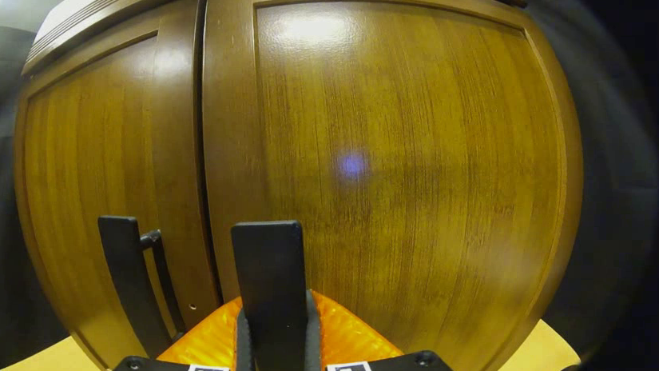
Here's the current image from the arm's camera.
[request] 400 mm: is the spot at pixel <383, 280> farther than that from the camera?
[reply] no
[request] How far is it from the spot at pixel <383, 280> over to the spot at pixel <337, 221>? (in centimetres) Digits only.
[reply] 5
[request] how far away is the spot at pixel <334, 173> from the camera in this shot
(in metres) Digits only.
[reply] 0.14
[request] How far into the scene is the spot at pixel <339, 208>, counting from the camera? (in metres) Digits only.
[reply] 0.14
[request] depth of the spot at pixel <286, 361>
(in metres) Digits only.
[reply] 0.10
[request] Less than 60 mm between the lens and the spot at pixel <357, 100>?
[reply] no
